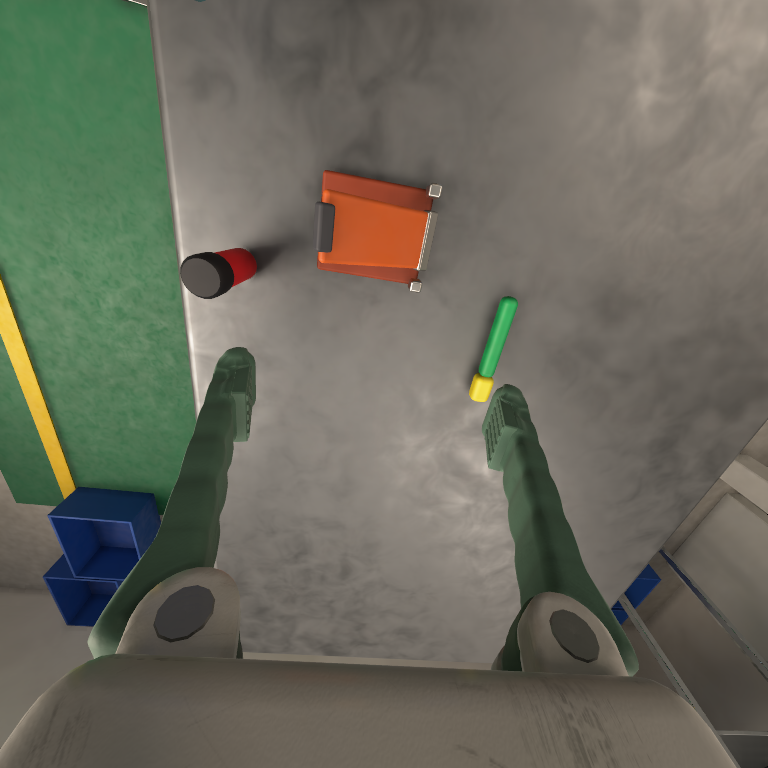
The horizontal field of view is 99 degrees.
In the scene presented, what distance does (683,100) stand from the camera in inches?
12.90

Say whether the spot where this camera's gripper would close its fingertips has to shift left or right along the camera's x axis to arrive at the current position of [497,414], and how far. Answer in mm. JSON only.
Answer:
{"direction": "right", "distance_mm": 60}

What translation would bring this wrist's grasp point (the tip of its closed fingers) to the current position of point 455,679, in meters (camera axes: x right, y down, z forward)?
(0.015, 0.040, -0.128)

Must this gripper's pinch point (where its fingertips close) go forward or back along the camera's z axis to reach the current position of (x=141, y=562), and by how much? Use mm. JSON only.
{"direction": "back", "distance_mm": 109}

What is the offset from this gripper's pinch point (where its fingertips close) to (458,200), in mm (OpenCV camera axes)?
(88, -210, 185)

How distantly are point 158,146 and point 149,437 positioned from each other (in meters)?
1.142

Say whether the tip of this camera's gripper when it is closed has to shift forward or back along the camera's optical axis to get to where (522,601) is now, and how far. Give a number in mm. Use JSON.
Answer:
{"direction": "back", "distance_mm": 85}

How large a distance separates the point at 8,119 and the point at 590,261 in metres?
1.584

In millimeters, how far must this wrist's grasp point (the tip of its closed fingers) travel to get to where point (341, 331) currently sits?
266

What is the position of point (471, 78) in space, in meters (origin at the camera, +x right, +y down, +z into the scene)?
(0.085, -0.298, 0.315)

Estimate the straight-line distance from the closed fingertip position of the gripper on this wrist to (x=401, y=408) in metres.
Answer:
0.310

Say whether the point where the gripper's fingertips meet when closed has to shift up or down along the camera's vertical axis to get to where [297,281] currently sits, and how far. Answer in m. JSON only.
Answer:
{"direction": "up", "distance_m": 0.130}

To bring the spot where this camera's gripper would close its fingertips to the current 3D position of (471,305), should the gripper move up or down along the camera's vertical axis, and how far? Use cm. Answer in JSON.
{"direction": "up", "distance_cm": 10.6}

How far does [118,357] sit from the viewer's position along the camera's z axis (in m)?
1.287

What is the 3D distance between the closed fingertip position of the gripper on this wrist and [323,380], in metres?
0.294

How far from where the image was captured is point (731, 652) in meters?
1.830

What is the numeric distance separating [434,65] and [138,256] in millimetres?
1220

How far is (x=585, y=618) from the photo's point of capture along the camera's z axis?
0.070m

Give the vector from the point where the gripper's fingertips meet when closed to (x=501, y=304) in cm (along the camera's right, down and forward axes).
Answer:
(15.1, -10.4, 22.7)

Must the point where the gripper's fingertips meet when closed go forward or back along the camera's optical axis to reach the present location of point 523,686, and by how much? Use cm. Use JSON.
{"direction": "back", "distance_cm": 12.7}
